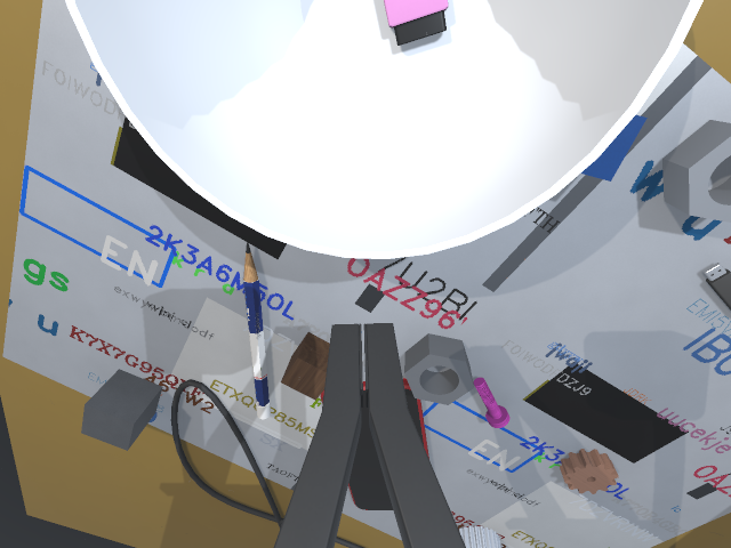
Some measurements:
Query: Between the point at (149, 30) and the bolt @ (495, 411), how far is it? [centimeters]
Result: 27.2 cm
Query: Is the cube @ (307, 367) more distant from the camera than 40 cm?
Result: No
Query: Please determine whether the pencil @ (256, 335) is closer to the camera than the point at (268, 41).
Result: No
Query: Camera distance of the gear @ (588, 472)? [centimeters]
Result: 27.4 cm
Query: Which is nearest the camera out of the point at (324, 204) and the bolt @ (495, 411)?
Result: The point at (324, 204)
Query: Depth to the nut @ (438, 381), please. [centimeters]
Result: 25.2 cm
Query: How far into the scene is the block @ (121, 409), counting from the camera? [centimeters]
Result: 27.3 cm
